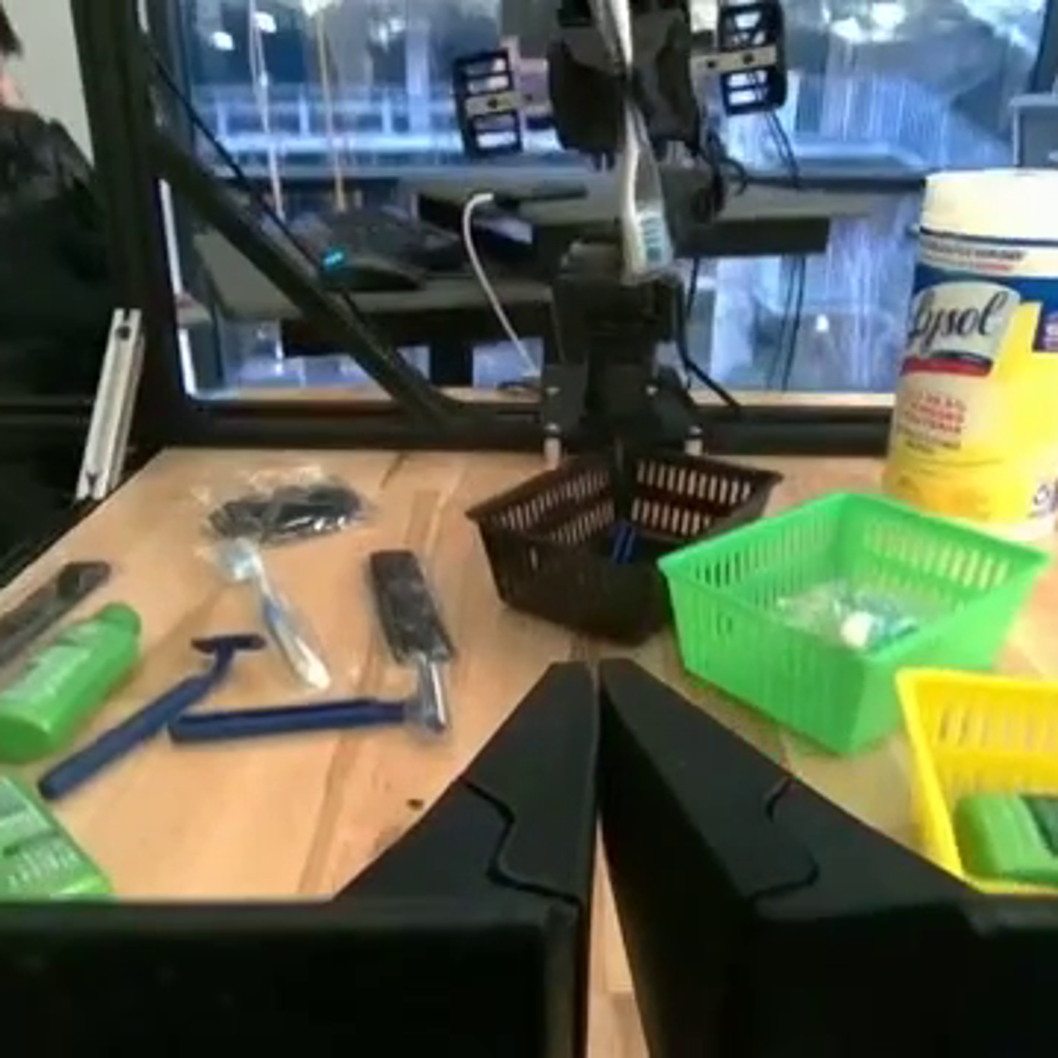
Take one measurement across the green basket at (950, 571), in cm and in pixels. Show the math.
Real size ≈ 15.0 cm
Edges: (662, 560), (983, 667)
Apparent size = √((983 - 662)² + (667 - 560)²) = 338 px
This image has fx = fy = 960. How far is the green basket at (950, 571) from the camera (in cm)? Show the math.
Depth = focal length × real size / apparent size = 960 × 15.0 / 338 = 42.6 cm
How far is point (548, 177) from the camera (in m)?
1.144
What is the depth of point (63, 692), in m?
0.392
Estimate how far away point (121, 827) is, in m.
0.348
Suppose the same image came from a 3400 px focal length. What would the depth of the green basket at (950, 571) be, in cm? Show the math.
Depth = focal length × real size / apparent size = 3400 × 15.0 / 338 = 150.9 cm
